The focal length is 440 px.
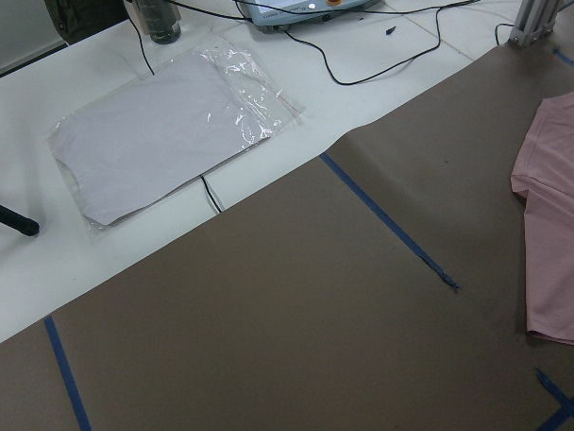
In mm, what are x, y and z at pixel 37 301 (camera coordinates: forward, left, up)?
(647, 368, -127)

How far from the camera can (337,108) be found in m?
0.80

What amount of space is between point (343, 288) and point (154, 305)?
0.22 metres

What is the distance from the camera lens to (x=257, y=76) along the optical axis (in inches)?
34.28

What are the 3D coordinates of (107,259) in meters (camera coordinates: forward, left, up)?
(0.675, 0.276, -0.067)

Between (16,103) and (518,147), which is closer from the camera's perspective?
(518,147)

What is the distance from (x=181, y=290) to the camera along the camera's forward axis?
1.708 feet

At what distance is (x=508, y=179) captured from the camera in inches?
21.91

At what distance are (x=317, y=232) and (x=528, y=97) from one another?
1.222ft

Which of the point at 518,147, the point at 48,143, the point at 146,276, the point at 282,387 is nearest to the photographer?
the point at 282,387

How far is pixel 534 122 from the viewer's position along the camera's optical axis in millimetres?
601

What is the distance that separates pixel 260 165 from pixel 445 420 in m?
0.47

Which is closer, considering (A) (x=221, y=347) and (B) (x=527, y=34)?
(A) (x=221, y=347)

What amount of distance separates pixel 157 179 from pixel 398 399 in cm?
52.0

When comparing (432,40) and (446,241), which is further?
(432,40)

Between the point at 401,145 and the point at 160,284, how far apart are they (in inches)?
14.43

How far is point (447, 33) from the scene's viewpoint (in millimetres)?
883

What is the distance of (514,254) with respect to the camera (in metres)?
0.50

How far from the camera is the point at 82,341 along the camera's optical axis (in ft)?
1.64

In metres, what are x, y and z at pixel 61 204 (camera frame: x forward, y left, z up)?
(0.745, 0.381, 0.018)

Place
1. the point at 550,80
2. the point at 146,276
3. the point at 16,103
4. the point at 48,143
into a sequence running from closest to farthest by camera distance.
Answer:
the point at 146,276
the point at 550,80
the point at 48,143
the point at 16,103

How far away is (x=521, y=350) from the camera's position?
44.2 centimetres

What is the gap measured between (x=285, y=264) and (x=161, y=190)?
0.31 m
